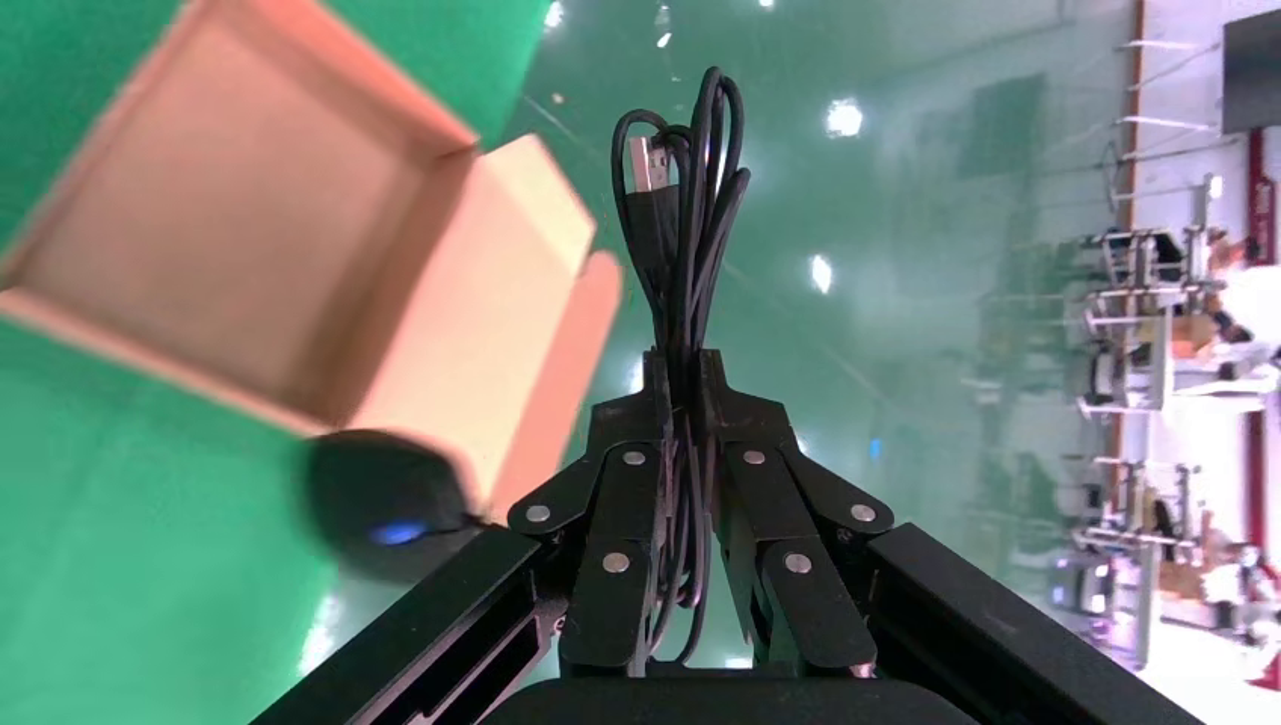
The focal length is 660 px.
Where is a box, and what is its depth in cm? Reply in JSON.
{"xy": [281, 248], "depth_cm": 41.9}
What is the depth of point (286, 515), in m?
0.425
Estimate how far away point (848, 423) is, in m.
2.262
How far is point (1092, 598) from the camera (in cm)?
474.0
